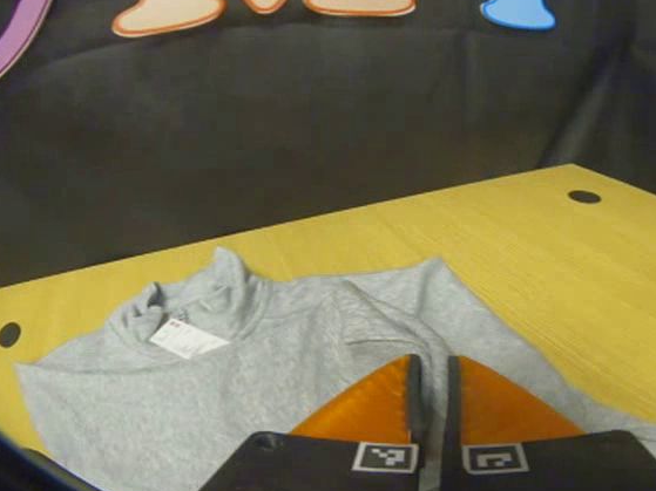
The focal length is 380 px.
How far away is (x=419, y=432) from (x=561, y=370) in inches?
7.13

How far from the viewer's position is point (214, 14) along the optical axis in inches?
13.24

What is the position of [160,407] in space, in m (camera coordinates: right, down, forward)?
(-0.129, 0.128, 0.227)

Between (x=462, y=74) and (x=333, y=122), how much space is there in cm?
20.5

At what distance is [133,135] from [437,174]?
16.80 inches

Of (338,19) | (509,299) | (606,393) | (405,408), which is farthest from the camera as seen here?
(338,19)

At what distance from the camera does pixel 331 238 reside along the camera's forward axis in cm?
43.4

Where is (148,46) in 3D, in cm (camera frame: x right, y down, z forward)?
(-22.2, -23.4, 32.8)

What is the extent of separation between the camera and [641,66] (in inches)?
18.49

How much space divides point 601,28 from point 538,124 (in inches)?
11.51

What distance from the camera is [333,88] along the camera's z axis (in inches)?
17.76

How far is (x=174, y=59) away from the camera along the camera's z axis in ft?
1.16

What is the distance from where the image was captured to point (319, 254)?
40.0cm

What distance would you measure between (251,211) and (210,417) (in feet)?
1.08

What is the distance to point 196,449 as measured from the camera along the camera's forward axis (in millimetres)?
195

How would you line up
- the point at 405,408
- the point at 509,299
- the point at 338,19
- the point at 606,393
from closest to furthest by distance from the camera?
the point at 405,408 < the point at 606,393 < the point at 509,299 < the point at 338,19

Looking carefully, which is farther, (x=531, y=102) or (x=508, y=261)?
(x=531, y=102)

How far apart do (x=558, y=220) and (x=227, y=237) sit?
0.41 m

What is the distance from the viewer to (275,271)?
38.1 cm

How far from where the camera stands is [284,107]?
44.7 cm

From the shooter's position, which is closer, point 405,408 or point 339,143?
point 405,408

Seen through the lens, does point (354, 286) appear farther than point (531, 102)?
No

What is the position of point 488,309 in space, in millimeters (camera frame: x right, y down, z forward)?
(121, 59, 266)
